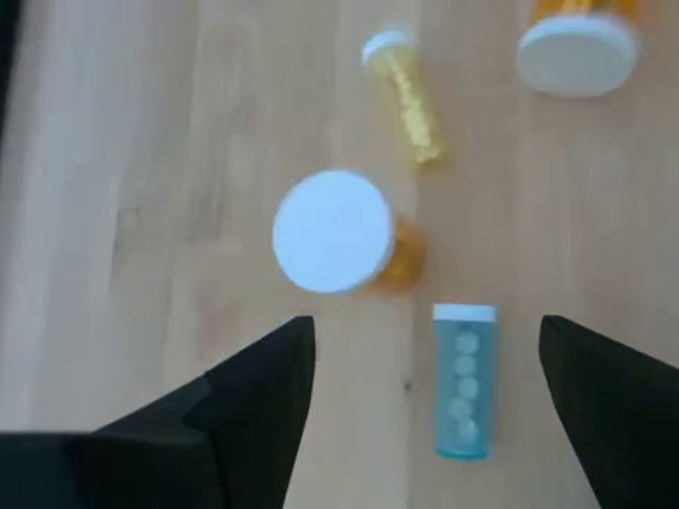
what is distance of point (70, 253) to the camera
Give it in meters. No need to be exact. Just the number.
0.30
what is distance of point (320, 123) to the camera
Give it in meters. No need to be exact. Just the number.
0.25
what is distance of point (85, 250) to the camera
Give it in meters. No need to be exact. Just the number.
0.30
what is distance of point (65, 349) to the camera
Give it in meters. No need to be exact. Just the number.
0.29
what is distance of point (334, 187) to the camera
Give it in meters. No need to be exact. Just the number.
0.16
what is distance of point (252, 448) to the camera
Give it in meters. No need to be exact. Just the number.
0.07
